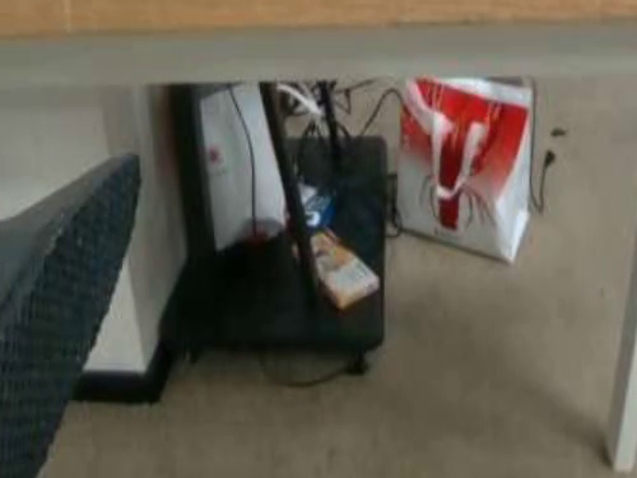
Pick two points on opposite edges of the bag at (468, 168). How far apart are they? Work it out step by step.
True span ≈ 28.6 cm
Endpoints: (399, 164), (529, 172)
Apparent span = √((529 - 399)² + (172 - 164)²) = 130 px
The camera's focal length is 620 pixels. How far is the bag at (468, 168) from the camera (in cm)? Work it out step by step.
Depth = focal length · true span / apparent span = 620 · 28.6 / 130 = 136.4 cm
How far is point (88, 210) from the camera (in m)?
0.09
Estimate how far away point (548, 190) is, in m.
1.60
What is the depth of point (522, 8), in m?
0.17
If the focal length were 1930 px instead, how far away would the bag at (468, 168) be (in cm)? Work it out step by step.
Depth = focal length · true span / apparent span = 1930 · 28.6 / 130 = 424.6 cm
